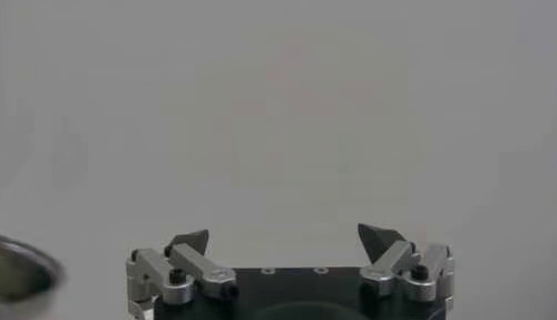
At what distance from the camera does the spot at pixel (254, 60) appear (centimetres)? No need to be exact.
65 cm
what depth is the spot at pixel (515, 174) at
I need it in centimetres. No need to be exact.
63 cm
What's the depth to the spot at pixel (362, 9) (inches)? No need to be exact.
26 in
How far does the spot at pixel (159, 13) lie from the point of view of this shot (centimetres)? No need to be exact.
66 cm
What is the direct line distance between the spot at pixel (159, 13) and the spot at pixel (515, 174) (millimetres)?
688 mm
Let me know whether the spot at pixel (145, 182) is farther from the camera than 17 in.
yes
